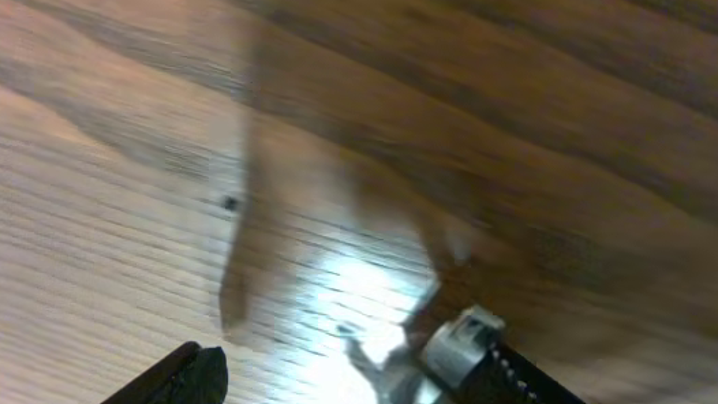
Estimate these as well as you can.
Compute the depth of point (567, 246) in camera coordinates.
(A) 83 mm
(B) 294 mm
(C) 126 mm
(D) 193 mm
(A) 83 mm

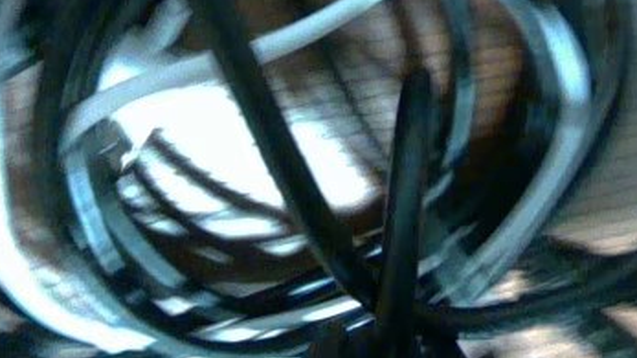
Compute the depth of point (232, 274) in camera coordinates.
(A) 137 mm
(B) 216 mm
(A) 137 mm

